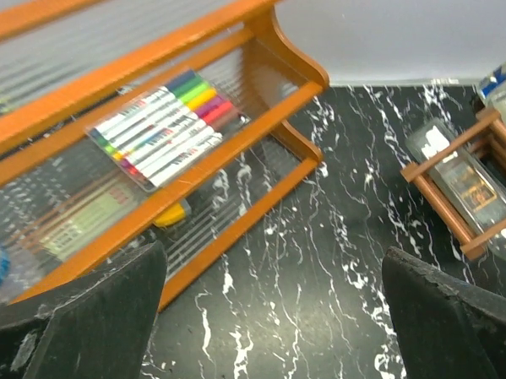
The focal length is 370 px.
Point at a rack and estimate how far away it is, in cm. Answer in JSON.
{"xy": [274, 80], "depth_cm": 48.2}
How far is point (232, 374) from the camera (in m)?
0.45
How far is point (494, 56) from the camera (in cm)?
77.7
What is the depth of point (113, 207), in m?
0.36
